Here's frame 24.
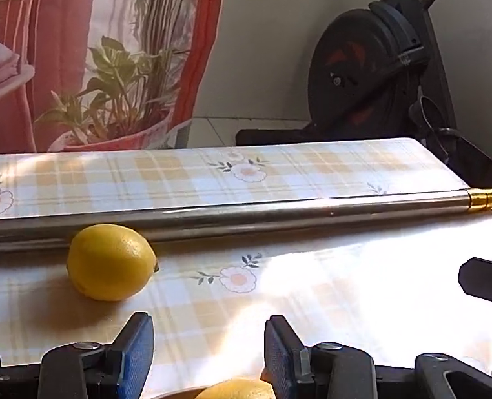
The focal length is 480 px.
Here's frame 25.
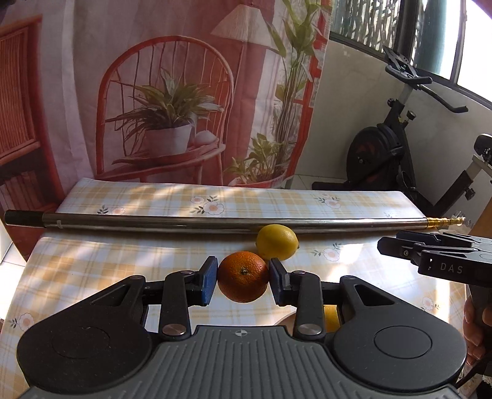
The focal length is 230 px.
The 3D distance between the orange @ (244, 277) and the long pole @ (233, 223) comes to 23.4 cm.
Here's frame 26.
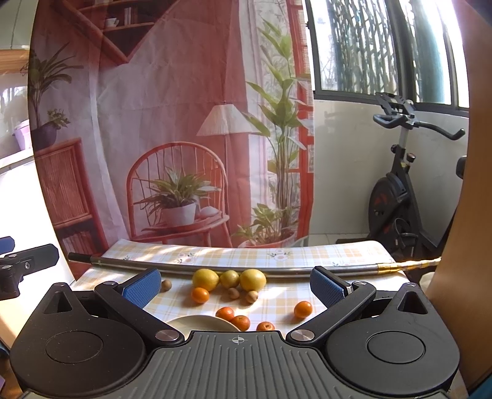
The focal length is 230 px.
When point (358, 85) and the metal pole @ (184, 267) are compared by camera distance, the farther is point (358, 85).
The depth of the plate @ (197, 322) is 42.1 cm.
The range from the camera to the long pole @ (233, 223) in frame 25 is 36.3 cm.
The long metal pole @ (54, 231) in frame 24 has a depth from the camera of 35.0 cm.
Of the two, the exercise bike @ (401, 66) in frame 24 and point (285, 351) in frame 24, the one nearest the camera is point (285, 351) in frame 24.
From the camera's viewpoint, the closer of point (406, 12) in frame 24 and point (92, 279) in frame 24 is point (92, 279) in frame 24.
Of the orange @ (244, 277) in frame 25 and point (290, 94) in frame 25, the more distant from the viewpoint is point (290, 94) in frame 25.
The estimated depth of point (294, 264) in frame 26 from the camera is 60.4 cm.
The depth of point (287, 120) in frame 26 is 97.6 cm.
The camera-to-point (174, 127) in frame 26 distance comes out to 77.6 cm.
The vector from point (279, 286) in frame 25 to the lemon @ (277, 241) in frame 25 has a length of 21.4 cm.
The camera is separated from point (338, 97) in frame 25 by 127.3 cm.
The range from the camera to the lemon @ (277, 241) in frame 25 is 31.7 cm.
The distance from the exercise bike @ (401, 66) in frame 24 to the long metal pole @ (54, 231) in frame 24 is 105.4 cm.
